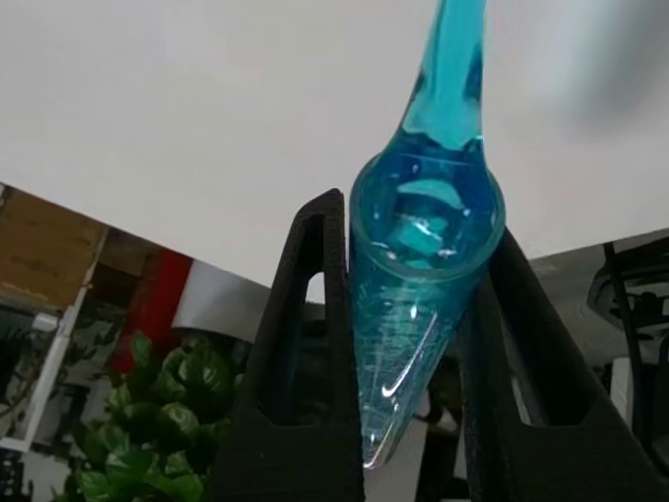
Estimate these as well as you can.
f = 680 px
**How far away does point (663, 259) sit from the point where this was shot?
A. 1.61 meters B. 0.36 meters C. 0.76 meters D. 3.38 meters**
B. 0.36 meters

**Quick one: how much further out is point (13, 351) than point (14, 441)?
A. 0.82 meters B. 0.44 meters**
B. 0.44 meters

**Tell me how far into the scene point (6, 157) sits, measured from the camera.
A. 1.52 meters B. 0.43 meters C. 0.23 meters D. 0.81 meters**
B. 0.43 meters

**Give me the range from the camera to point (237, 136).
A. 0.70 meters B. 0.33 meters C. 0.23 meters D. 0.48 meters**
B. 0.33 meters

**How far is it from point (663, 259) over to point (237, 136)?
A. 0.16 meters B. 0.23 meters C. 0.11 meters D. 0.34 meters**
B. 0.23 meters

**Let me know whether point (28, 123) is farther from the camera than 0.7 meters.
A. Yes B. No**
B. No

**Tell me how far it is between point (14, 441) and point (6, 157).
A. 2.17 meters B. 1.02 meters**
A. 2.17 meters

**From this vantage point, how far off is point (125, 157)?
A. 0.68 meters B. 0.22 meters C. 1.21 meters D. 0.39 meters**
D. 0.39 meters

